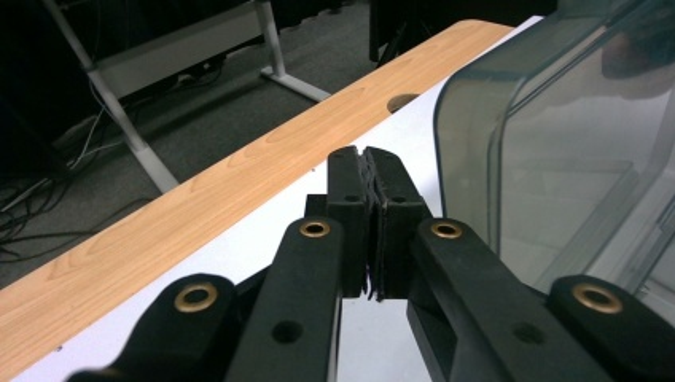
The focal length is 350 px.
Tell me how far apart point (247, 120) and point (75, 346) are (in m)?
1.457

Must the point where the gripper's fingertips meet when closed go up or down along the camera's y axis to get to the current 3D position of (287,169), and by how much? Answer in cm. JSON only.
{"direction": "up", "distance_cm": 2.6}

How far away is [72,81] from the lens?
1.266 meters

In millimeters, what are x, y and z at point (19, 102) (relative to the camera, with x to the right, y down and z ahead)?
(-1102, -305, 1194)

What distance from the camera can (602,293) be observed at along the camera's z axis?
0.060 meters

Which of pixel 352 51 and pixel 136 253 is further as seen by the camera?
pixel 352 51

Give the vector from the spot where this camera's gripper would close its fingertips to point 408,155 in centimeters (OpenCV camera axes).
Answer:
(5.0, -3.6, 17.7)

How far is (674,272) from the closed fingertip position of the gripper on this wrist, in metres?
0.180

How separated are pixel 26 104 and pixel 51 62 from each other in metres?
0.172

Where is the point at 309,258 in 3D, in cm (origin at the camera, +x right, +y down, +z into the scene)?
(-0.5, 1.3, 6.7)

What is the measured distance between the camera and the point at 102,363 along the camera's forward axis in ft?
0.627

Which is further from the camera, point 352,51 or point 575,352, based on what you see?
point 352,51

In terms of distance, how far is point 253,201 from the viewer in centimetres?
29.8

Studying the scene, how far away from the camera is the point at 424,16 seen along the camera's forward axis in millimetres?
1148

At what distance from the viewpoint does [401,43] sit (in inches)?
49.52

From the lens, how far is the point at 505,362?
0.046 metres

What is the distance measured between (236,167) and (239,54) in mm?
2002

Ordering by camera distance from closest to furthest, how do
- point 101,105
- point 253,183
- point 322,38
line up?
point 253,183
point 101,105
point 322,38

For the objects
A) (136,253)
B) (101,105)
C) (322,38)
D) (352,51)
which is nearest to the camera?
(136,253)

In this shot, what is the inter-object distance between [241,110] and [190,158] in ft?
1.205

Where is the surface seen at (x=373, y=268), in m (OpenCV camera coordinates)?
(0.010, 0.021, 0.091)

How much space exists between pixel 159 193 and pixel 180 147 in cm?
25.8

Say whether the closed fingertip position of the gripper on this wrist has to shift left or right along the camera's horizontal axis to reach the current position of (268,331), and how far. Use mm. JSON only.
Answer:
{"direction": "left", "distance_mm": 21}

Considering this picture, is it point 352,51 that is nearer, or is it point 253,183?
point 253,183

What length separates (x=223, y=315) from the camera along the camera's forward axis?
57 mm

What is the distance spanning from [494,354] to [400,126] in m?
0.286

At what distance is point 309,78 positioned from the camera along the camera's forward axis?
5.909 feet
